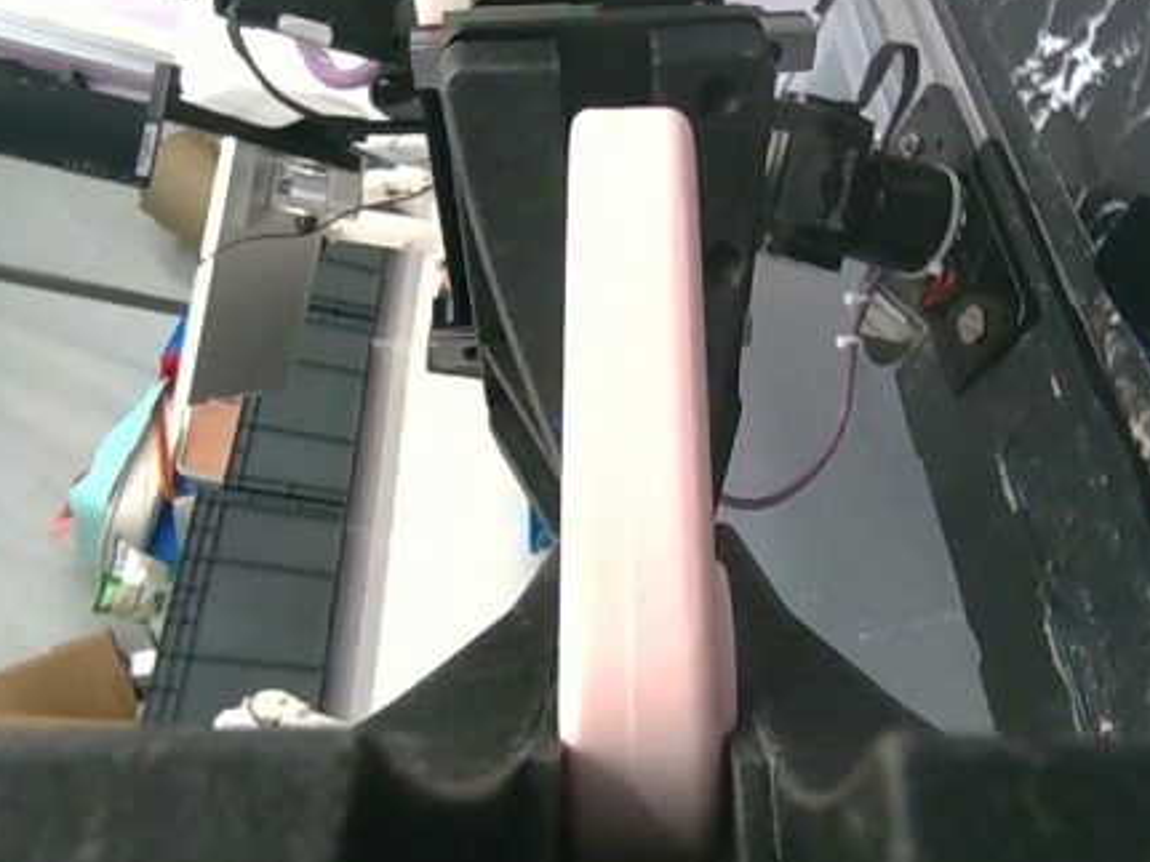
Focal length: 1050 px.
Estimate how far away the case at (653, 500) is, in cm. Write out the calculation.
Physical size ≈ 1.2 cm
Edge pixels: (561, 500), (711, 500)
Apparent size = 711 - 561 = 150 px
Depth = focal length × physical size / apparent size = 1050 × 1.2 / 150 = 8.4 cm
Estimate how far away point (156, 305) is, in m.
2.993
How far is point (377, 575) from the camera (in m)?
2.409
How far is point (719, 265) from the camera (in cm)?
20.5
